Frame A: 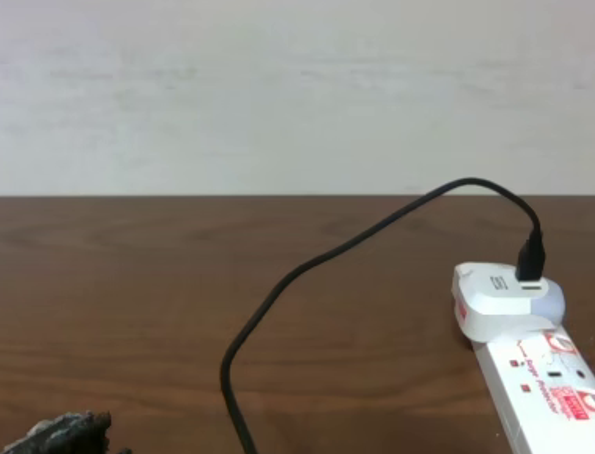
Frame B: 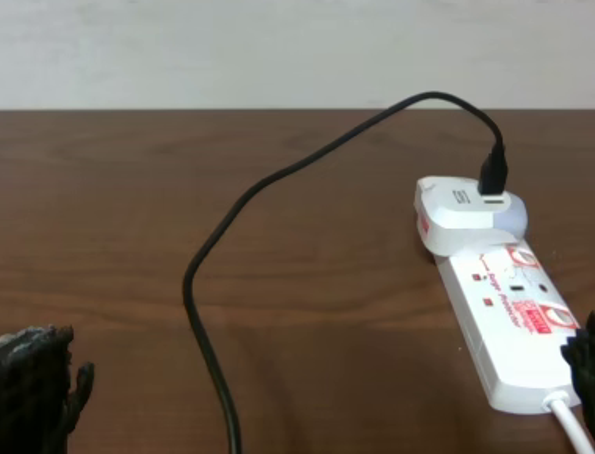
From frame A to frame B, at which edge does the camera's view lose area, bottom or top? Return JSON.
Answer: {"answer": "top"}
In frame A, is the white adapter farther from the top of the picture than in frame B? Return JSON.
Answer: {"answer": "yes"}
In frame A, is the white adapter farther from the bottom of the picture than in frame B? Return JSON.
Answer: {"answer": "no"}
